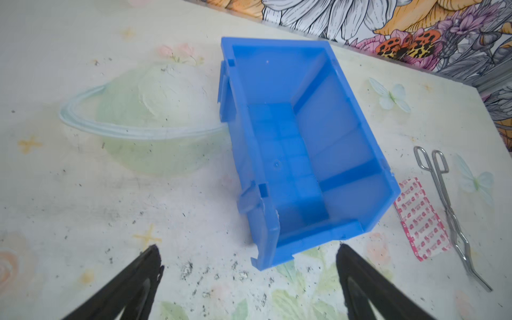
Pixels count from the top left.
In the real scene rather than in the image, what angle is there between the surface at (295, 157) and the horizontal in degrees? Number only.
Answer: 2
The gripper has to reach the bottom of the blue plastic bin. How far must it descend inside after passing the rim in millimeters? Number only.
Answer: 109
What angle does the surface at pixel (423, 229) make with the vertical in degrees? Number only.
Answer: 85
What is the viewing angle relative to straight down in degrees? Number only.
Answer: 26
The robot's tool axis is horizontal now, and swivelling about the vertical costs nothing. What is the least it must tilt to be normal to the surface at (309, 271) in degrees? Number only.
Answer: 90
